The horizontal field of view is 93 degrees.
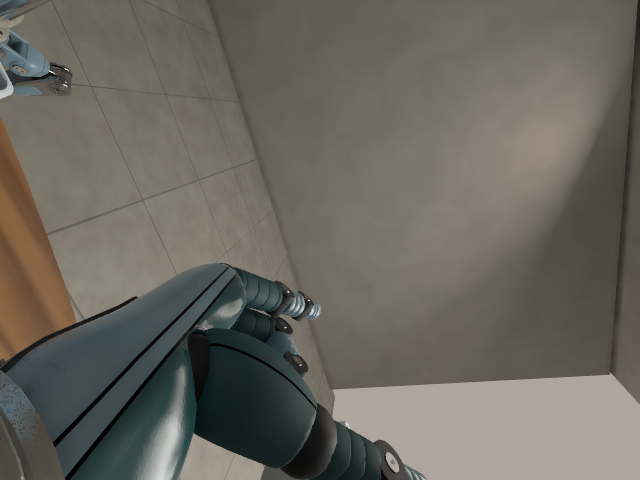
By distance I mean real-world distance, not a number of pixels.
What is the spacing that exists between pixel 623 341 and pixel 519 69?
2.33 metres

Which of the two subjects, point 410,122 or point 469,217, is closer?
point 410,122

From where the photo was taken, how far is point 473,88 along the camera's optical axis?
83.17 inches

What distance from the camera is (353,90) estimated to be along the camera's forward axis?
2.24 metres

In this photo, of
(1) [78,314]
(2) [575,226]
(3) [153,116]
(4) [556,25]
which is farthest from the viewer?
(2) [575,226]

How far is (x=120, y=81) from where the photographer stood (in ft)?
4.26

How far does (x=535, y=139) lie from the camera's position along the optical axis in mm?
2162

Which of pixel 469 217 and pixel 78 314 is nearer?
pixel 78 314

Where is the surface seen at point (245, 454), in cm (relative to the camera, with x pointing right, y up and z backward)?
(-1.8, -5.3, -7.5)

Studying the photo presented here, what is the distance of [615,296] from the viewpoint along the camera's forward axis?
8.115 feet

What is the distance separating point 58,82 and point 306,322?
2.60 m

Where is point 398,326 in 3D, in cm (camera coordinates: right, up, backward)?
(75.0, -82.7, -292.7)

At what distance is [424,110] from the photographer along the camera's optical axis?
221.3 centimetres

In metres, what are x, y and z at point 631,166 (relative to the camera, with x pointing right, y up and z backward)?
(2.139, 0.505, -2.104)

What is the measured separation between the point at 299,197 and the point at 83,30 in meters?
1.68

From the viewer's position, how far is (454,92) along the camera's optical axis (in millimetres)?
2140

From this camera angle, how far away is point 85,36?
117.3 centimetres

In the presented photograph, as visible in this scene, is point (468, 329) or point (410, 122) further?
point (468, 329)

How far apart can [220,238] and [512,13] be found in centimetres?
229.7

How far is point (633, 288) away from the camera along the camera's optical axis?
2290 millimetres

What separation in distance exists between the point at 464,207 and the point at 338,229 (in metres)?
1.02

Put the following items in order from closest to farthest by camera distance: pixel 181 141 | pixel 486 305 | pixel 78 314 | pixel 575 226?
1. pixel 78 314
2. pixel 181 141
3. pixel 575 226
4. pixel 486 305
